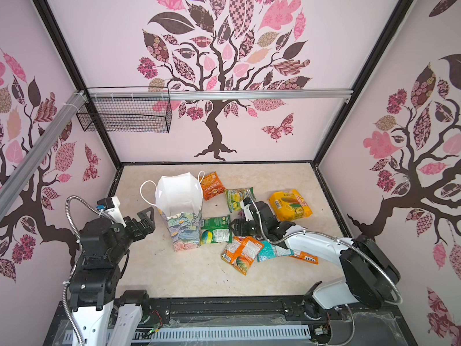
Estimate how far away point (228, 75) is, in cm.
89.8
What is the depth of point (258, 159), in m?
1.280
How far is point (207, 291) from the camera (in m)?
0.801
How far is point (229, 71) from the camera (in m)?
0.886
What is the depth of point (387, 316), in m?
0.746
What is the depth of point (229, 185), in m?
1.129
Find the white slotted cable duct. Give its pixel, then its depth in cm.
(294, 330), 72.1 cm
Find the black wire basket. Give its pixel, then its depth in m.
(140, 114), 0.814 m
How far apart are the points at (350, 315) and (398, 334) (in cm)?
15.6
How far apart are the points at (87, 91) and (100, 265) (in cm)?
78.4
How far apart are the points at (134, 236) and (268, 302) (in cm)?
56.3
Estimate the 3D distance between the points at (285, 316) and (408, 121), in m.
0.795
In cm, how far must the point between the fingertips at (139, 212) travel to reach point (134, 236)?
10.3
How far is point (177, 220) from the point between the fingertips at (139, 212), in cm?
13.1
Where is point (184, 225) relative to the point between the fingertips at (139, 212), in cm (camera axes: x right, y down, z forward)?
13.1, 6.3, 10.8
